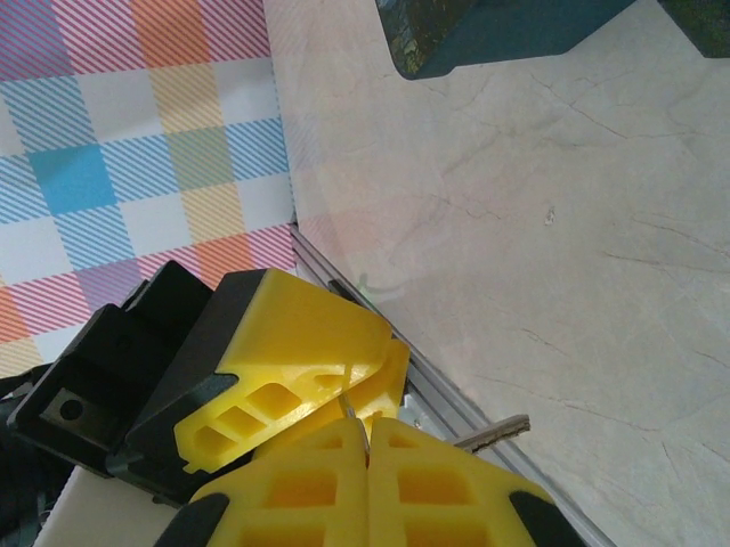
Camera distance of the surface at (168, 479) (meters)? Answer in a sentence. It's 0.130 meters away.
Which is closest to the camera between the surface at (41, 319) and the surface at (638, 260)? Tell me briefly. Looks like the surface at (638, 260).
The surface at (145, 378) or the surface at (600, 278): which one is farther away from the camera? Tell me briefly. The surface at (600, 278).
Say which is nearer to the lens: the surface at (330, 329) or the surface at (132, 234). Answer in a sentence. The surface at (330, 329) is closer to the camera.
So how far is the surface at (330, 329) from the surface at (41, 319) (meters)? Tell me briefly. approx 0.729 meters
